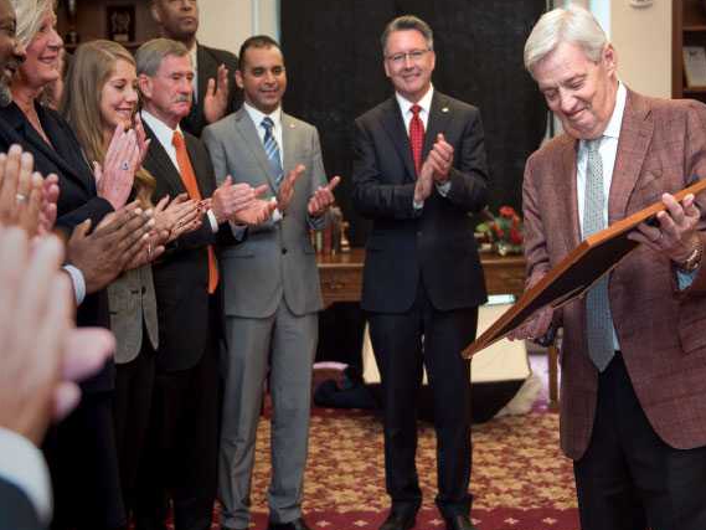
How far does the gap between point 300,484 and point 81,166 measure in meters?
1.68

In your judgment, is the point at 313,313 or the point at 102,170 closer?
the point at 102,170

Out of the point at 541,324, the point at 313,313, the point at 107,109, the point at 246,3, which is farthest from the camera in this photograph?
the point at 246,3

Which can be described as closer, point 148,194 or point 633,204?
point 633,204

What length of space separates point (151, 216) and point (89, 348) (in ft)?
5.31

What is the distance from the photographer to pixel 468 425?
11.3ft

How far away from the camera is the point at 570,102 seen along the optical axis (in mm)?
2075

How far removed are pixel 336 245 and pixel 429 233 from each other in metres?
2.14

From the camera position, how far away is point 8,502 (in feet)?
1.71

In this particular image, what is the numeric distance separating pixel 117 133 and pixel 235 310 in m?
1.08

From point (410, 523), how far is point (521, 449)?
1.23 m

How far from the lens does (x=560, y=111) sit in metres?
2.10

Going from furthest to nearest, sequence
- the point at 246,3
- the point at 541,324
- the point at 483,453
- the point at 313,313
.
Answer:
the point at 246,3 > the point at 483,453 > the point at 313,313 > the point at 541,324

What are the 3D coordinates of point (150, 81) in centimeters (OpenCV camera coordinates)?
(-72, -66, 303)

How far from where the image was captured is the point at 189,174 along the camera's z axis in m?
3.07

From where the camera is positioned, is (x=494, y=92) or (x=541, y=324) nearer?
(x=541, y=324)

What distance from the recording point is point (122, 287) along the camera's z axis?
243 cm

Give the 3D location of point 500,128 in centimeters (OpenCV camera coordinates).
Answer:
(109, -101, 643)

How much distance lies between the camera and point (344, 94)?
20.8 ft

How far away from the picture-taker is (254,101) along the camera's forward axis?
11.7ft

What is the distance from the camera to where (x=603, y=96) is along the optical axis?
2088 mm

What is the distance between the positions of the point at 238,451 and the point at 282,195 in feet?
3.24

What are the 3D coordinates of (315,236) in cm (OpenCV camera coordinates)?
(-24, -19, 557)
